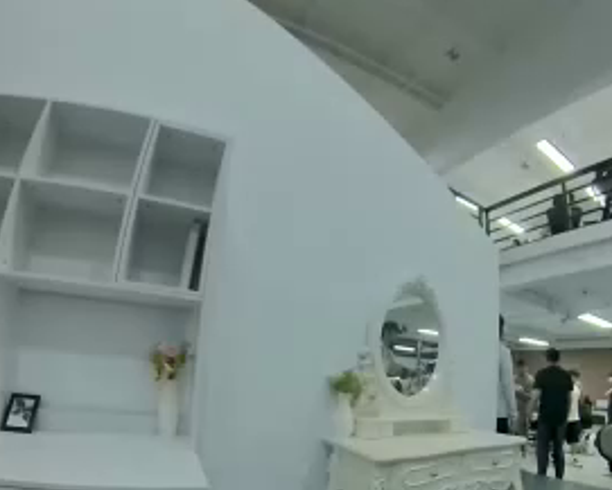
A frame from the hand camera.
Locate the white shelf cabinet and estimate the distance from the camera (centimetres). If something is missing from the image, reply "none".

(84, 231), 132 cm

How far from the spot at pixel (482, 380) is the spot at pixel (319, 208) in centimetres? Answer in a sentence.

The spot at pixel (319, 208) and the spot at pixel (482, 380) are 148 cm apart.

Give the depth of the spot at pixel (290, 272) relative to the camera. Answer in centimetres. Answer in a sentence.

The spot at pixel (290, 272) sits 158 cm from the camera.

